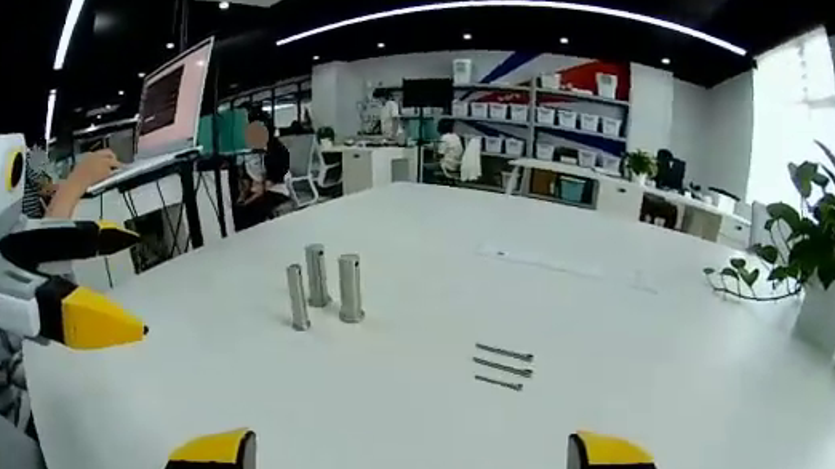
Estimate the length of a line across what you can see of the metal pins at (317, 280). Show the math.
Actual size ≈ 6.8 cm
Endpoints: (316, 243), (319, 306)
Size in pixels = √((319 - 316)² + (306 - 243)²) = 63 px
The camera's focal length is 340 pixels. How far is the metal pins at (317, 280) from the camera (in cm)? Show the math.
Depth = focal length × actual size / size in pixels = 340 × 6.8 / 63 = 36.7 cm
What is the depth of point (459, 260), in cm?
49.9
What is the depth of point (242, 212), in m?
2.097
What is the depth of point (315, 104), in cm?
527.3
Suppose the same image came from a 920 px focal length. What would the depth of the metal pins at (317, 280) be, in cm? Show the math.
Depth = focal length × actual size / size in pixels = 920 × 6.8 / 63 = 99.3 cm
